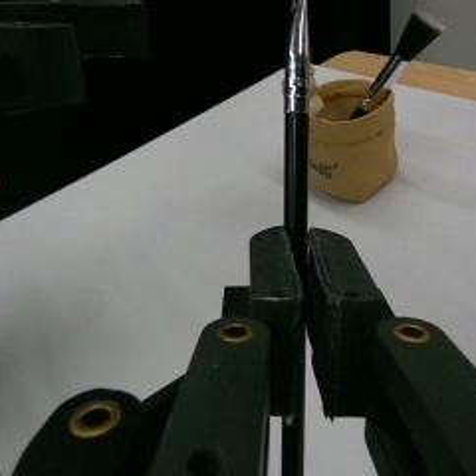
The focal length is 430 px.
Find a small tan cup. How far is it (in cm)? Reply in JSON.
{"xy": [354, 159], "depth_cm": 33.2}
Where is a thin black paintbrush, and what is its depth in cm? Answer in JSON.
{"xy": [425, 28], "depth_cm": 29.0}
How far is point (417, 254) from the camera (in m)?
0.302
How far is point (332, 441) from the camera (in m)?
0.223
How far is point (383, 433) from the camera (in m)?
0.070
